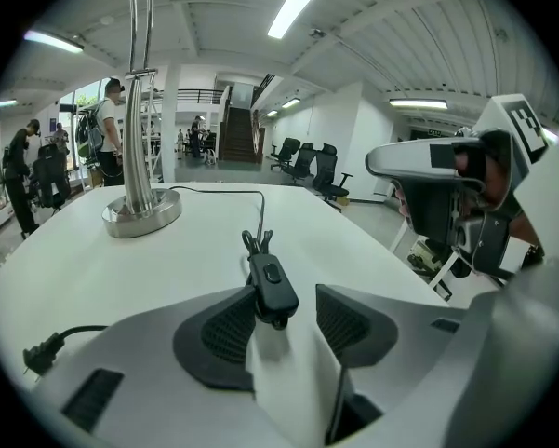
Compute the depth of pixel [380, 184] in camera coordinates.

Approximately 3.46 m.

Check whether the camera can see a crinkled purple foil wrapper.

No.

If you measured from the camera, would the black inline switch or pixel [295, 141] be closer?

The black inline switch.

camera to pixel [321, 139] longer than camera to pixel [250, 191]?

Yes.

